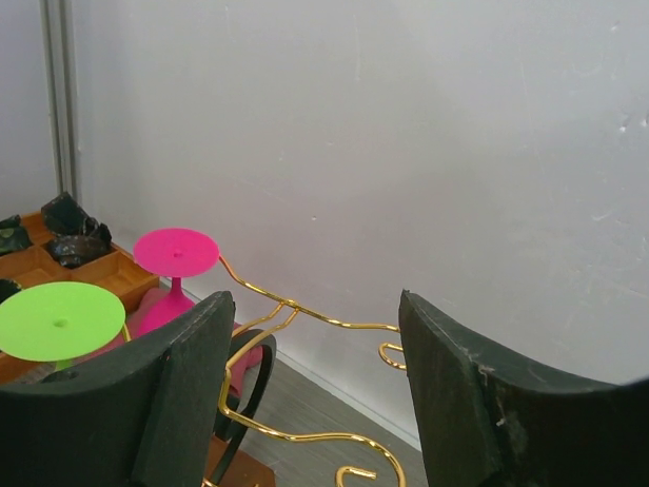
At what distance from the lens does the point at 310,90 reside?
0.488 m

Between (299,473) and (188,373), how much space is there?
461mm

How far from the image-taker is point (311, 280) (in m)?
0.586

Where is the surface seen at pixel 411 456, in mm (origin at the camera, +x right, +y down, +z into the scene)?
(117, 287, 548)

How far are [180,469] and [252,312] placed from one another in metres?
0.580

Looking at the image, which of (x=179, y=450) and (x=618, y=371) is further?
(x=618, y=371)

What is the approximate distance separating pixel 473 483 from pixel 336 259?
0.475m

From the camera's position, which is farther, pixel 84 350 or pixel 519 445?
pixel 84 350

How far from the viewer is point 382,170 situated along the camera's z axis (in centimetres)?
48.0

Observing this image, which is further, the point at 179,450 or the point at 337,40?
the point at 337,40

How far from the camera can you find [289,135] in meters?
0.523

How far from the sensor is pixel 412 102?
439 mm

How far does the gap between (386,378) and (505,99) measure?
15.25 inches

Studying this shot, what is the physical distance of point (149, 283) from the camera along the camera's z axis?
634 millimetres

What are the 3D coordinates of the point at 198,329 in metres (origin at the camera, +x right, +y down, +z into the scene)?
(-0.033, 0.023, 0.108)

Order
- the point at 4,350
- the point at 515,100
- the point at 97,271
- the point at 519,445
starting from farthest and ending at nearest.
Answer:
the point at 97,271, the point at 515,100, the point at 4,350, the point at 519,445

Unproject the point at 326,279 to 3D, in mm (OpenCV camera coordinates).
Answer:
(2, 50, 572)

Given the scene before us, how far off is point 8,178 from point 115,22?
317mm

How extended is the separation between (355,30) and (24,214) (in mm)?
657

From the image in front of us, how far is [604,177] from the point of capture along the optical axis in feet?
1.245

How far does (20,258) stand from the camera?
615 millimetres

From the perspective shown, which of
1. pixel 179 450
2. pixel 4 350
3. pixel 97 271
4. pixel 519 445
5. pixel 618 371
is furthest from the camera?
pixel 97 271

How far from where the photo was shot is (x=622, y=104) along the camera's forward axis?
356 mm
